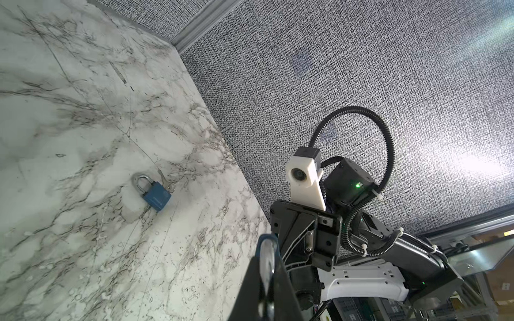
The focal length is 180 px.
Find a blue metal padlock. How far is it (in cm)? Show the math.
Location: (156, 196)
Endpoints: (137, 177), (165, 204)
Apparent size = sqrt((165 - 137)^2 + (204 - 177)^2) = 39 px
Real size: about 6.3 cm
Depth = focal length * real size / apparent size = 180 * 6.3 / 39 = 29.1 cm
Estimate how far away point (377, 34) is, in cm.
55.6
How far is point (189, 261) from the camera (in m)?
0.318
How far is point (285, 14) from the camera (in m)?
0.586
